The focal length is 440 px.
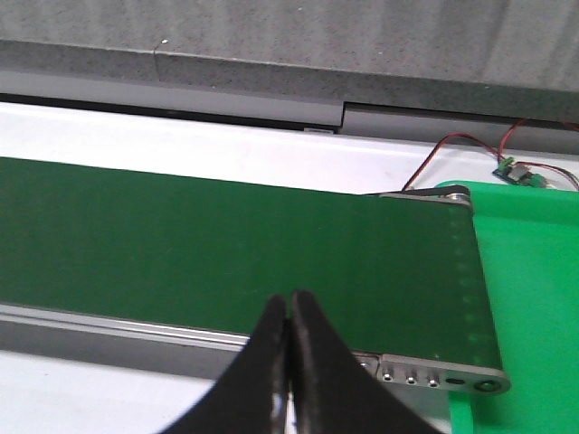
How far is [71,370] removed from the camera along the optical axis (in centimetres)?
34.0

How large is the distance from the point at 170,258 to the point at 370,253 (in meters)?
0.152

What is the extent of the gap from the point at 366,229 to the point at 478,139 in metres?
0.272

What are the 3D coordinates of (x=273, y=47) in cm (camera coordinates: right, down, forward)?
(-1.5, -18.9, 53.2)

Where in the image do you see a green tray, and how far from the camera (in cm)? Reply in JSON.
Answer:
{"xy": [534, 299], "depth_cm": 39.1}

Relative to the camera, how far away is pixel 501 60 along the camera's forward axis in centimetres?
52.1

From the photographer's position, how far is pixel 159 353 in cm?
31.8

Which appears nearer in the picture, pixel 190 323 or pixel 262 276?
pixel 190 323

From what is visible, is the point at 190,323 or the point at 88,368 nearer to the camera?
the point at 190,323

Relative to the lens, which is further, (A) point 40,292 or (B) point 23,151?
(B) point 23,151

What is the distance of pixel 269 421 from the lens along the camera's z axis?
6.2cm

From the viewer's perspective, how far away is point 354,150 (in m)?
0.545

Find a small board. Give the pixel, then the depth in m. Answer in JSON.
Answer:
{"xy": [516, 171], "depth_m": 0.505}

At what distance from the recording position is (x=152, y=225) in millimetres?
360

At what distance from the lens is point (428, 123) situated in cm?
54.5

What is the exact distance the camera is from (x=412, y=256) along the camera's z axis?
1.121 ft

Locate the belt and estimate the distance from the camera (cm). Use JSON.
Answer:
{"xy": [227, 245], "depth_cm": 34.7}

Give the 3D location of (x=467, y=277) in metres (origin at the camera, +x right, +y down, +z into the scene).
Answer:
(0.133, 0.052, 0.329)

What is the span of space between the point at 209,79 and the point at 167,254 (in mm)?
264

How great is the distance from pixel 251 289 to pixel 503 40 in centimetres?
46.5
